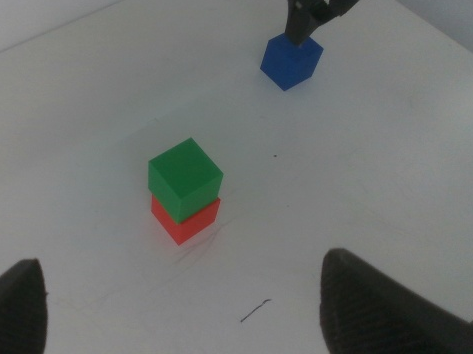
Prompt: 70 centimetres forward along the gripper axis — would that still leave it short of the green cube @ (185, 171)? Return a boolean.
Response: False

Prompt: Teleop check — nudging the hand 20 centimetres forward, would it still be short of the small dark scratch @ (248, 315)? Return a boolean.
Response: True

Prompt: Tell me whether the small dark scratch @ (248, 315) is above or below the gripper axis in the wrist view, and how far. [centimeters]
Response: Down: 21.8 centimetres.

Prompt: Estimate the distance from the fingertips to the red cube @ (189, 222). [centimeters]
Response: About 32.7 centimetres.

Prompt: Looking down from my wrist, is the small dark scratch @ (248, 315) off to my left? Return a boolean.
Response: False

